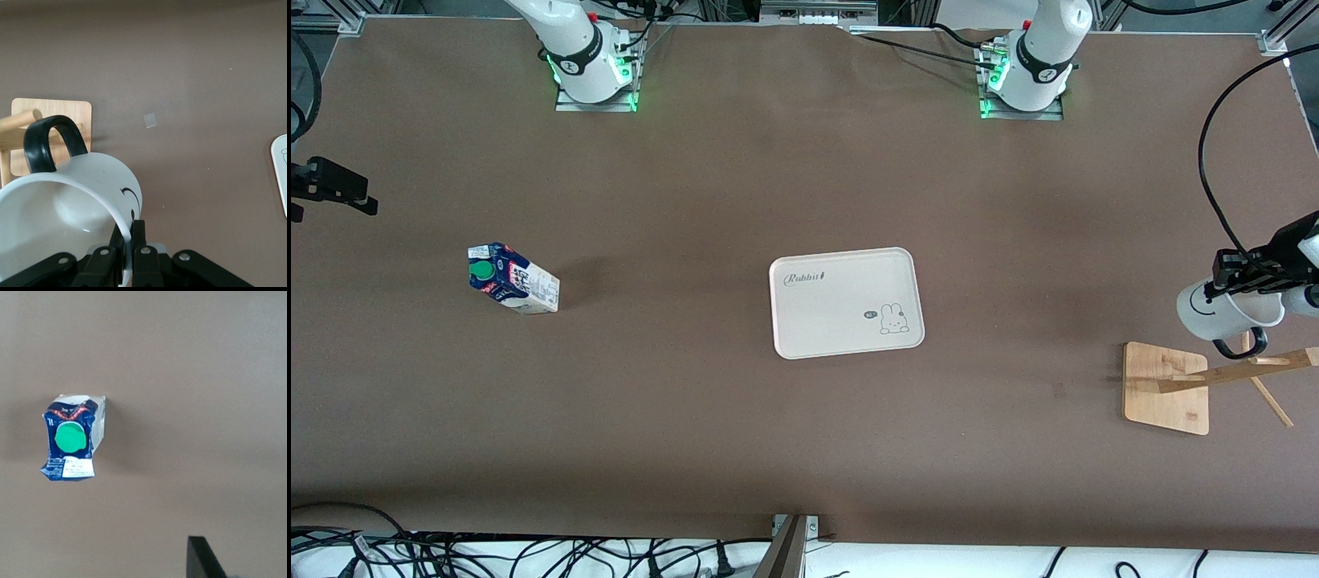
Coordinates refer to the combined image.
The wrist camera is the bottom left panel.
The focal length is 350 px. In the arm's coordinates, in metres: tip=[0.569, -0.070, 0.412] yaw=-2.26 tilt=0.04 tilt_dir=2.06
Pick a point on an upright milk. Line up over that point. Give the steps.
Upright milk: pixel (71, 438)
Spot straight below the gripper: (106, 416)
Offset right in the picture: about -0.034 m
Offset up in the picture: about 0.005 m (measured in the arm's xy plane; from this camera angle, the point appears below the landing spot)
Picture right, in the arm's axes = (cos(yaw), sin(yaw)) = (cos(-2.26), sin(-2.26)) = (-0.636, -0.772)
Picture up, in the arm's axes = (-sin(yaw), cos(yaw)) = (0.772, -0.636)
Move = offset right * picture right + offset up * picture up = -0.034 * (-0.636, -0.772) + 0.005 * (0.772, -0.636) = (0.025, 0.023) m
Target = tip + move = (0.569, -0.070) + (0.025, 0.023) = (0.594, -0.047) m
Length of the move = sqrt(0.025^2 + 0.023^2) = 0.034 m
Lined up already (within 0.02 m)? 0.034 >= 0.02, so no
